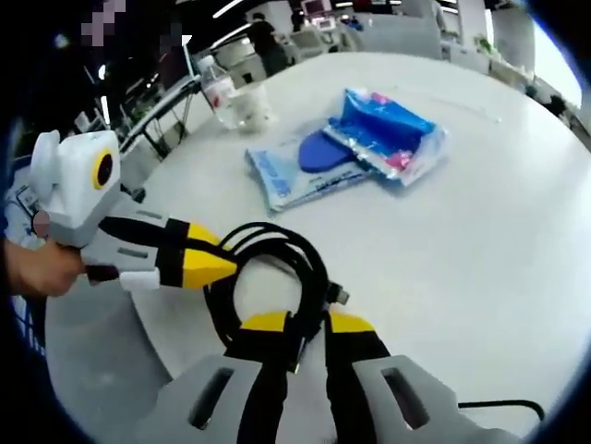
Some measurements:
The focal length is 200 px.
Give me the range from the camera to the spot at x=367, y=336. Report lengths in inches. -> 3.0 inches.
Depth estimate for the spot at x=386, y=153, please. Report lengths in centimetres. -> 17.8 centimetres.
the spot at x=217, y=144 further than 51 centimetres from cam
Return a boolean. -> False
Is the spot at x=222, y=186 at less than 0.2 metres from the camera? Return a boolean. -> False
